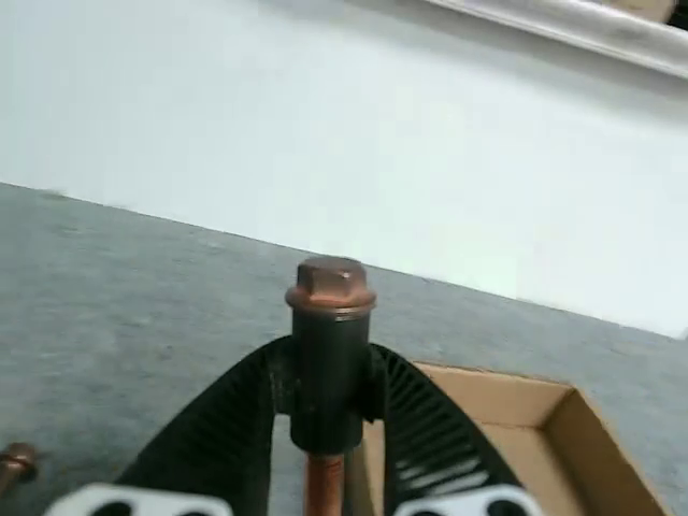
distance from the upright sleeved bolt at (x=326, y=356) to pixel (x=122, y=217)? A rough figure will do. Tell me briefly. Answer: Roughly 384 mm.
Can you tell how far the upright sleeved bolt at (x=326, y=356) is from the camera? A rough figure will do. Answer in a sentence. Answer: That's 111 mm.
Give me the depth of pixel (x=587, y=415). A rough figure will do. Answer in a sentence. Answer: The camera is 287 mm from pixel (x=587, y=415).
